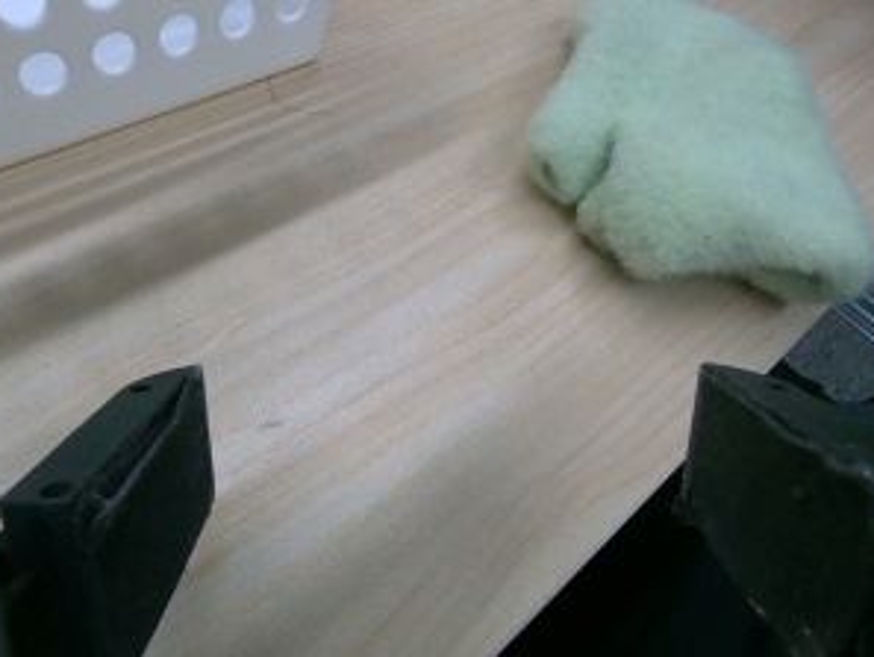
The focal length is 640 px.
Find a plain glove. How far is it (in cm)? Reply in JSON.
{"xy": [695, 151], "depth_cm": 14.9}
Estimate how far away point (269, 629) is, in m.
0.107
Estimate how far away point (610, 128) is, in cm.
15.9
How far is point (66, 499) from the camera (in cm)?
6.0
